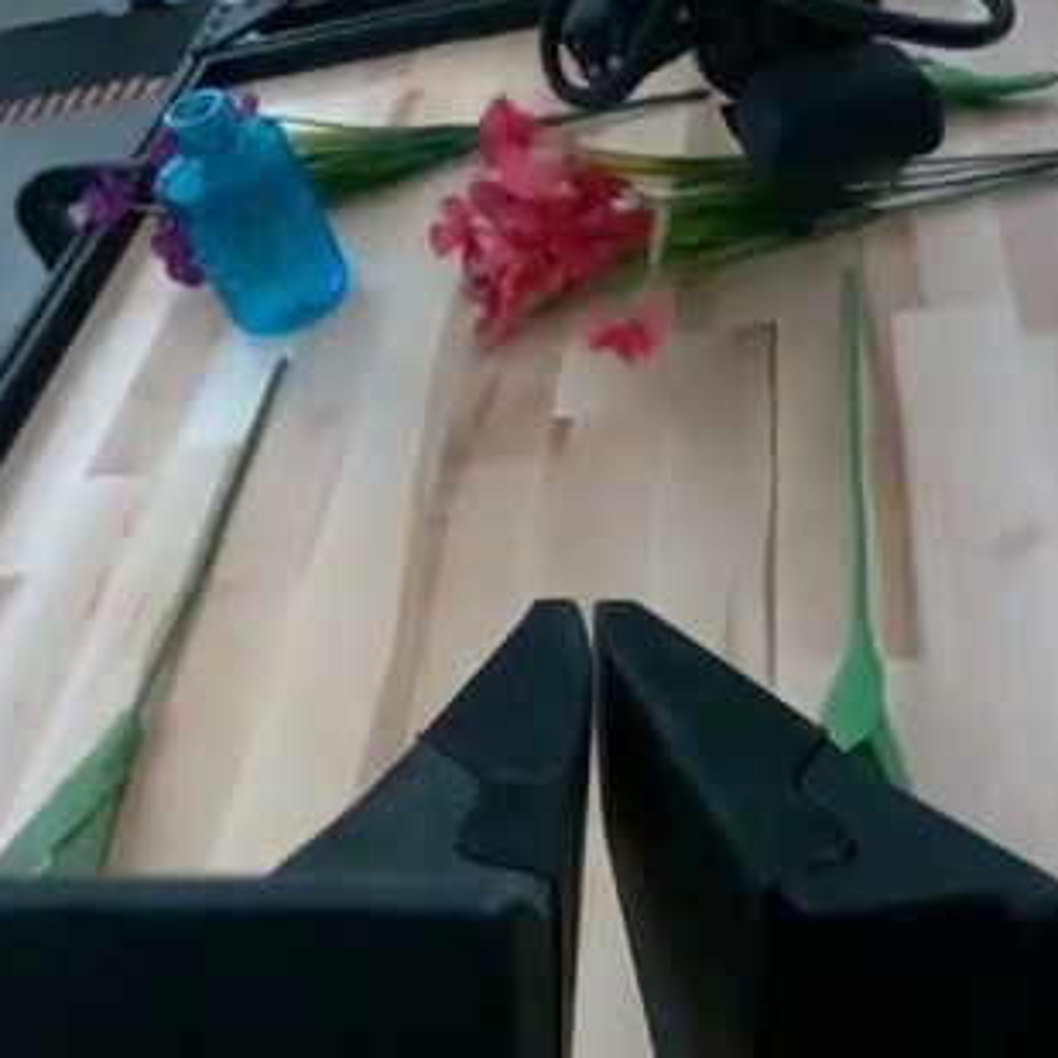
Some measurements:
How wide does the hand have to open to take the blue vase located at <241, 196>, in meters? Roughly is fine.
Maybe 0.06 meters.
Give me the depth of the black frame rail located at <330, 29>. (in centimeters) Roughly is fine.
Roughly 70 centimeters.
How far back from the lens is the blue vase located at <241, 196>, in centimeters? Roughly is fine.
Its depth is about 49 centimeters.
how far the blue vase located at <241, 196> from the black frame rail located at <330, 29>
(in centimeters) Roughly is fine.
Just about 27 centimeters.
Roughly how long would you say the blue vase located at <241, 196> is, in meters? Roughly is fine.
My estimate is 0.12 meters.
